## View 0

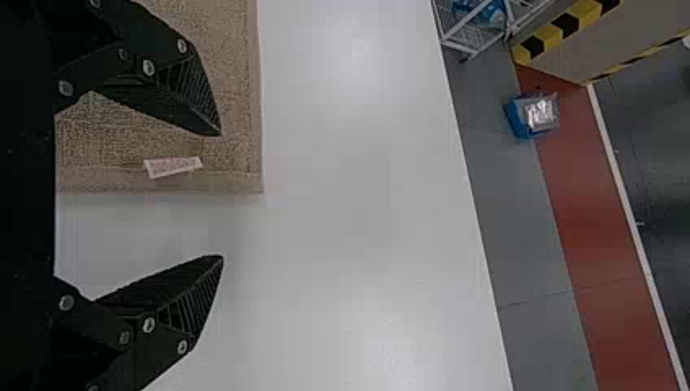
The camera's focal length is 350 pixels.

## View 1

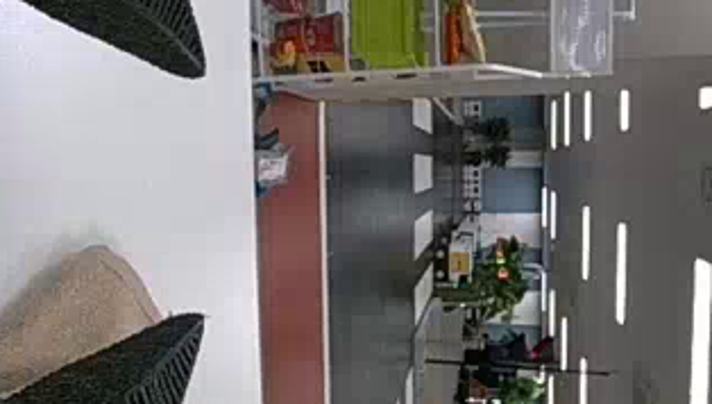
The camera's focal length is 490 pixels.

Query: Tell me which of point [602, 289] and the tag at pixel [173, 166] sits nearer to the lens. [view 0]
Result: the tag at pixel [173, 166]
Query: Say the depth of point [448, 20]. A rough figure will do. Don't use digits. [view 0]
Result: one thousand seven hundred fifty-one millimetres
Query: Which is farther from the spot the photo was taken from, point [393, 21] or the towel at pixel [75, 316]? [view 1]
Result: point [393, 21]
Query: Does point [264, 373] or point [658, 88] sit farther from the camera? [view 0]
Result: point [658, 88]
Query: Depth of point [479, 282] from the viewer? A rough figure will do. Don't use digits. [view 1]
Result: nine thousand twenty-six millimetres
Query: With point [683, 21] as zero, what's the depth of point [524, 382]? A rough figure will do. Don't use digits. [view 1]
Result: eight thousand seven hundred eighty-seven millimetres
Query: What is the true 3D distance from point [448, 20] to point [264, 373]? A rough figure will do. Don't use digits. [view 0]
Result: one thousand nine hundred three millimetres
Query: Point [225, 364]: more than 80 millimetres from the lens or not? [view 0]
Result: yep
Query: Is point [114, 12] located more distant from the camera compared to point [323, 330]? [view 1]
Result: nope
